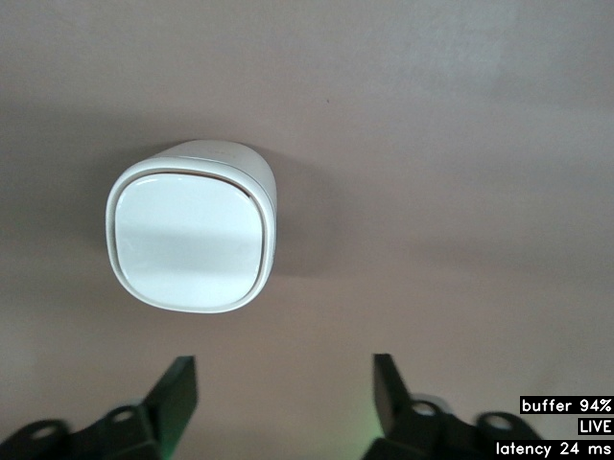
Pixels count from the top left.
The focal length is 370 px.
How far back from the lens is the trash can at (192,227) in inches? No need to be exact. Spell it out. eleven inches
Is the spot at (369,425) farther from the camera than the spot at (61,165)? yes
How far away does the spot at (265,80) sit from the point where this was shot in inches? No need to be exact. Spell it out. fifteen inches
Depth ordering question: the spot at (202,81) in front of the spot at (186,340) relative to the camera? yes
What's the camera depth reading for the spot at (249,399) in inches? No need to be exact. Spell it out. twenty-one inches
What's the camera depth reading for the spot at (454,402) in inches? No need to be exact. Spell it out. twenty-two inches
